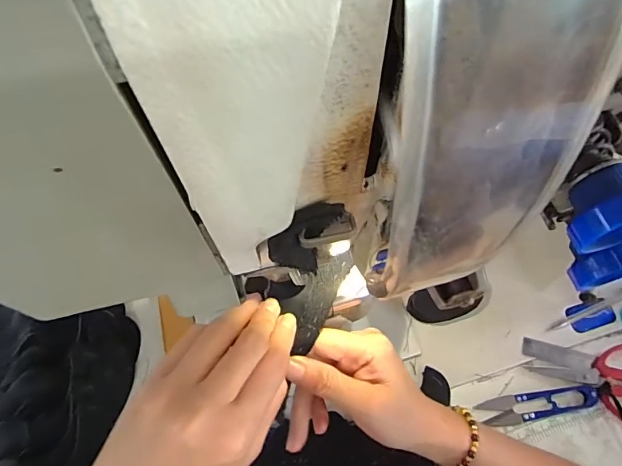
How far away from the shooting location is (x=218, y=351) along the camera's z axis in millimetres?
213

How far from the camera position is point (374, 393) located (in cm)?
25.8

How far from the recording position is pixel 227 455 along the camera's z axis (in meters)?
0.190

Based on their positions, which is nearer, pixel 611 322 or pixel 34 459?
pixel 34 459

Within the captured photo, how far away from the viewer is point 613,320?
0.455 metres

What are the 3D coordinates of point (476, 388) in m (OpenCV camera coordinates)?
(0.168, 0.158, 0.421)

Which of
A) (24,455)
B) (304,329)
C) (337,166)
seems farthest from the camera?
(24,455)

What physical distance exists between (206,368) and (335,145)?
5.62 inches

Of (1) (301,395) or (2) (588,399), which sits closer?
(1) (301,395)

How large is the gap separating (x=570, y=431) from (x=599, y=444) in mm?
28

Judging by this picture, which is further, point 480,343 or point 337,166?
point 480,343

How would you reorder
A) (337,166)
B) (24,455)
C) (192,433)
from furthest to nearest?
1. (24,455)
2. (192,433)
3. (337,166)

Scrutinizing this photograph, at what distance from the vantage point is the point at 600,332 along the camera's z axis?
445 mm

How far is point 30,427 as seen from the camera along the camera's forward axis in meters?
0.391

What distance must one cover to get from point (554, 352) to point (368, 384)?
0.288 meters

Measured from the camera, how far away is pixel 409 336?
0.437m

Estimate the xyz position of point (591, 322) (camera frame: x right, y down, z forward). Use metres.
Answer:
(0.311, 0.099, 0.450)

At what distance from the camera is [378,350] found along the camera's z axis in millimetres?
268

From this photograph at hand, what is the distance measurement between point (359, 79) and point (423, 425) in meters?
0.253

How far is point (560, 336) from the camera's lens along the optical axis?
0.447 meters

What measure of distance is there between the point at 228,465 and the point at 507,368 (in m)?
0.340

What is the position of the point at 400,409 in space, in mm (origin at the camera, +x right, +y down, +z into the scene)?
(56, 111, 264)

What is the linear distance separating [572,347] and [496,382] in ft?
0.327
